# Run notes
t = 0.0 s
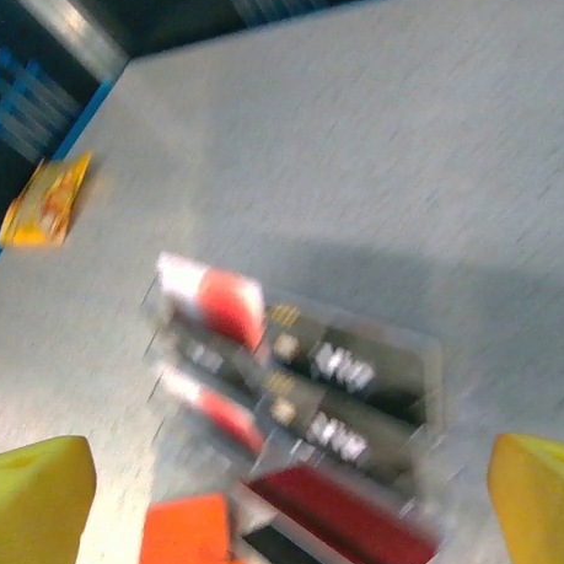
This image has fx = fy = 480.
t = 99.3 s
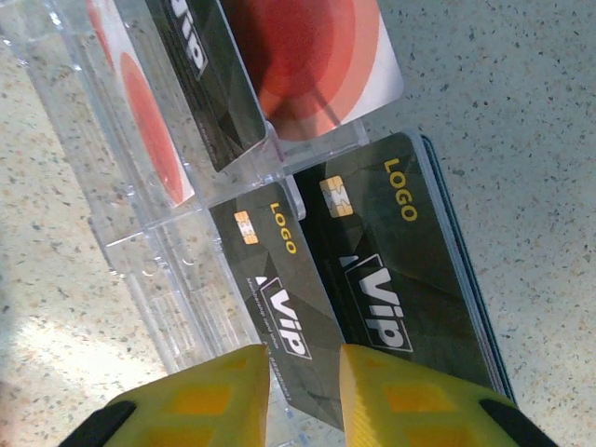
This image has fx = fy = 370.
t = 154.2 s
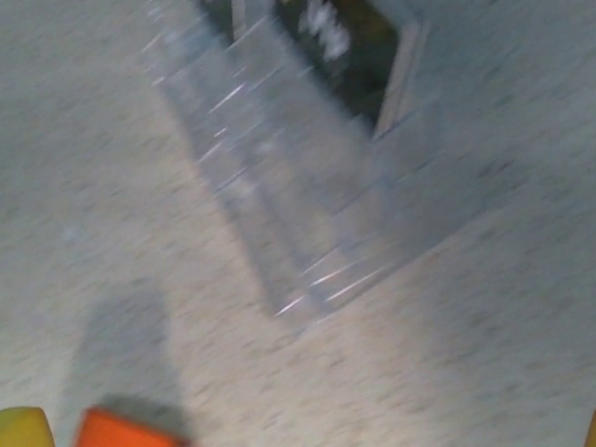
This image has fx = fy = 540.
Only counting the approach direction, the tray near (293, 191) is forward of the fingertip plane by 19.6 centimeters.
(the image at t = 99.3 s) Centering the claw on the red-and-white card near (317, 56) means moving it 0.3 centimeters to the right and 7.0 centimeters up.
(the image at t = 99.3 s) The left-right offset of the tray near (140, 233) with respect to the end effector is 8.0 centimeters to the left.
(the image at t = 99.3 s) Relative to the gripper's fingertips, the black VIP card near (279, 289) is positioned 0.8 centimeters to the left, 0.3 centimeters up and 2.8 centimeters forward.
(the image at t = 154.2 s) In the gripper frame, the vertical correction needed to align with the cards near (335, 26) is 5.6 centimeters up.
